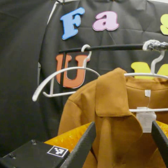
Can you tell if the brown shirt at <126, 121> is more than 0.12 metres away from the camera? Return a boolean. True
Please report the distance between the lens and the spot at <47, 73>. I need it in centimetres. 94.6 centimetres
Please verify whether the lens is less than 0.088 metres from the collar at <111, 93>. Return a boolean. False
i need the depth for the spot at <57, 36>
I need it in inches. 37.0 inches
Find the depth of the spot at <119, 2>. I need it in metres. 0.740 metres
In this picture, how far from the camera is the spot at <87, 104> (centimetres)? 23.3 centimetres
